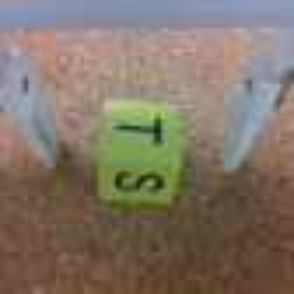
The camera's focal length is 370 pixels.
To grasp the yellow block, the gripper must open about 33 millimetres.
